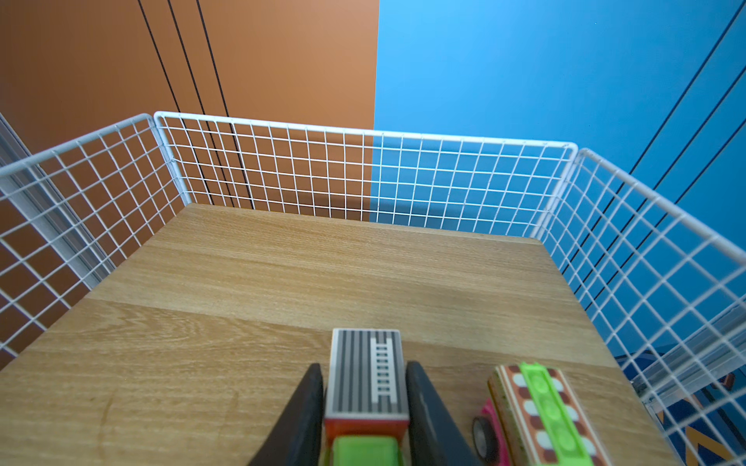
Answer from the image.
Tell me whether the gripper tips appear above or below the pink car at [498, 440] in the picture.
above

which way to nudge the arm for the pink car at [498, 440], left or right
right

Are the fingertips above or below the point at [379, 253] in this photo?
below

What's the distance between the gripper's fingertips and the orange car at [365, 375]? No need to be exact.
1 centimetre

